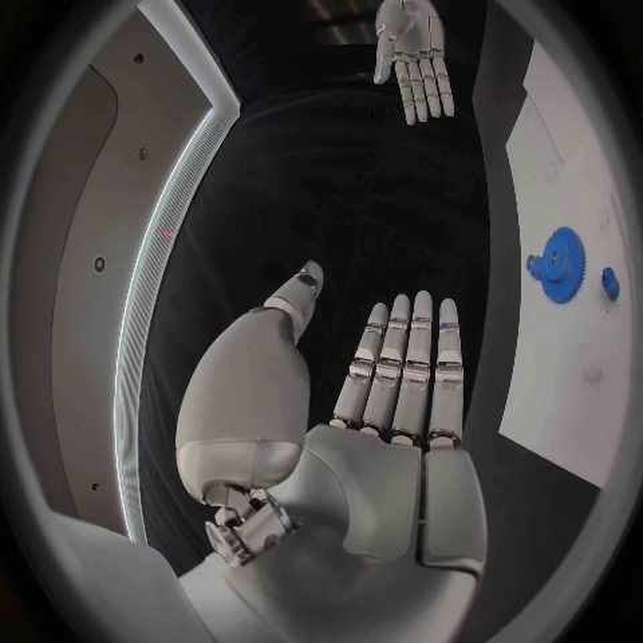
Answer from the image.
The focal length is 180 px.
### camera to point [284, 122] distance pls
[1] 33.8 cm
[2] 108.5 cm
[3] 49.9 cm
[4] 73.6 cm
4

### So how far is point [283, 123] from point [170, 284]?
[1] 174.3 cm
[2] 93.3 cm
2

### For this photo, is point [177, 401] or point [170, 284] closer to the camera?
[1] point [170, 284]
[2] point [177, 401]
2

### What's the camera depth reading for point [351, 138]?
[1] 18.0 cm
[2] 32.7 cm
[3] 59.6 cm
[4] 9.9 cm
3

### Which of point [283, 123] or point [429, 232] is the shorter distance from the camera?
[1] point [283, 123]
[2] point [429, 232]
2

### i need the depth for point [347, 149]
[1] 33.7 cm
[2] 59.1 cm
2

